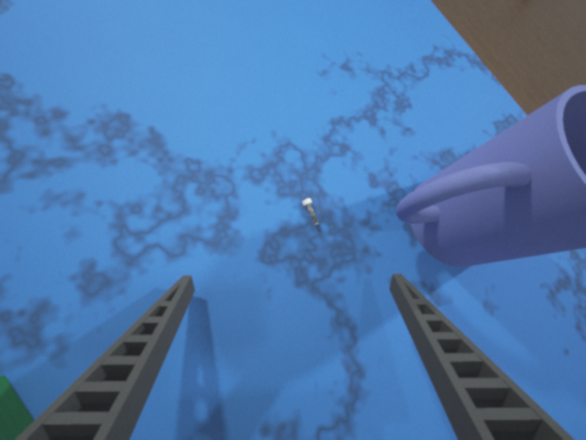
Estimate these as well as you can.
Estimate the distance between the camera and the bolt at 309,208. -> 162 mm
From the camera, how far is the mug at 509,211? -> 118 mm
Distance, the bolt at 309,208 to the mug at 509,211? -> 99 mm
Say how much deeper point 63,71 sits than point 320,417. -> 27 mm
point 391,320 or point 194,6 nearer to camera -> point 391,320
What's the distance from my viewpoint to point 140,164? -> 152 mm
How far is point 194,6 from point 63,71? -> 104 mm
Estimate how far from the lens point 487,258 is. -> 148 mm
